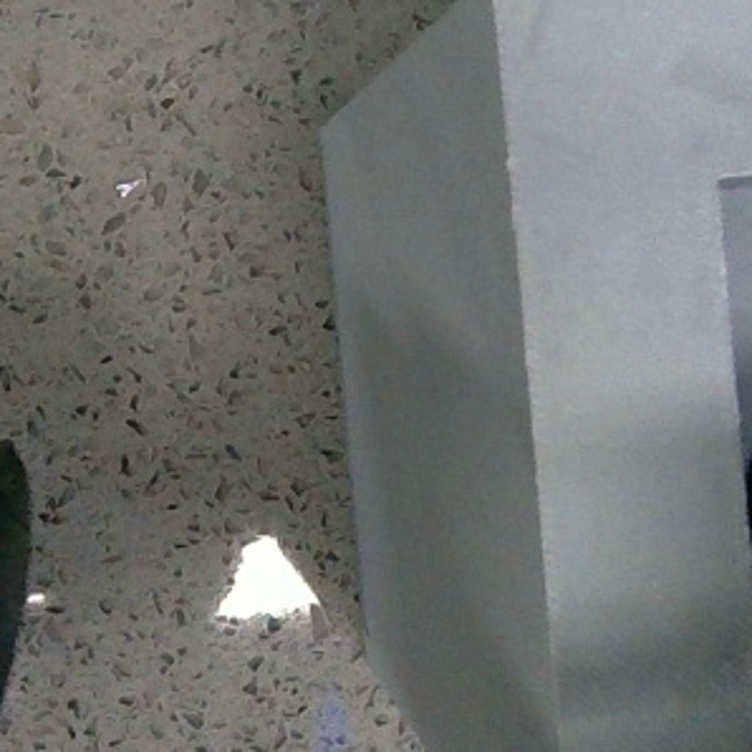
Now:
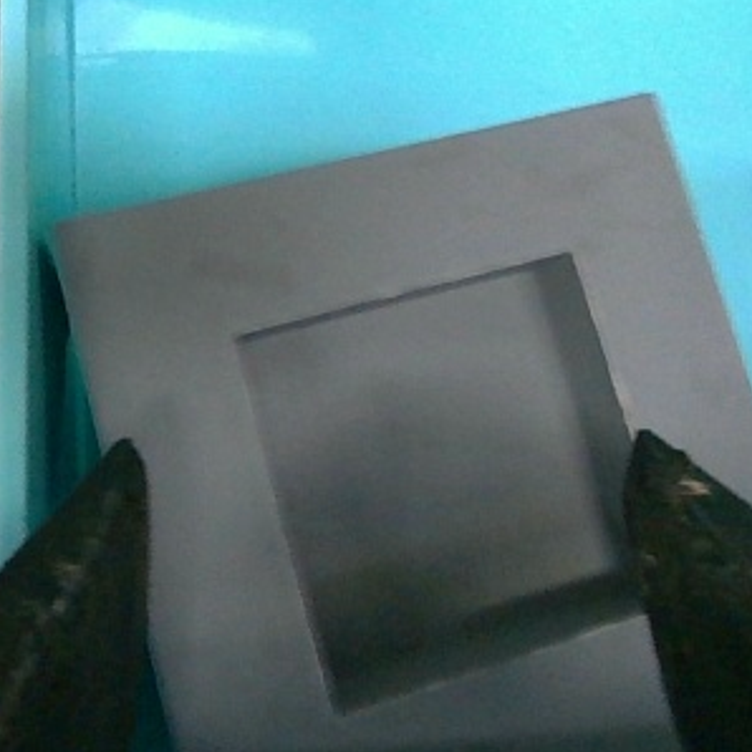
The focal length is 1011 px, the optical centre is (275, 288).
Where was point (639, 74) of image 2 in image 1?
out of view
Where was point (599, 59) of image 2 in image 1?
out of view
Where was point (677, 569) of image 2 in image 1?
on the gripper
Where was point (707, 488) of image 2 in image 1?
on the gripper
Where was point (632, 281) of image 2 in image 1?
out of view
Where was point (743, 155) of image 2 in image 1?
out of view
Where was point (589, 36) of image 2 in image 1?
out of view
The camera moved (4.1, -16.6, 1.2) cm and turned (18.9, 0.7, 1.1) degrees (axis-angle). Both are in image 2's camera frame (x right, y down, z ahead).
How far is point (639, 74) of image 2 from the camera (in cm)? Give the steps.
Match in image 1: out of view, so can't triangulate
Estimated depth ≈ 27.8 cm
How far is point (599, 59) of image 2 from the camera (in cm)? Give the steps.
Match in image 1: out of view, so can't triangulate
Estimated depth ≈ 27.8 cm
